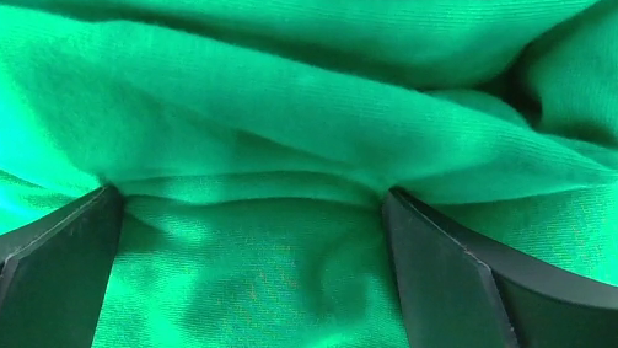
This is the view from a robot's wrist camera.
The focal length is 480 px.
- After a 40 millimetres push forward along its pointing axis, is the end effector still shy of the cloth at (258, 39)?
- no
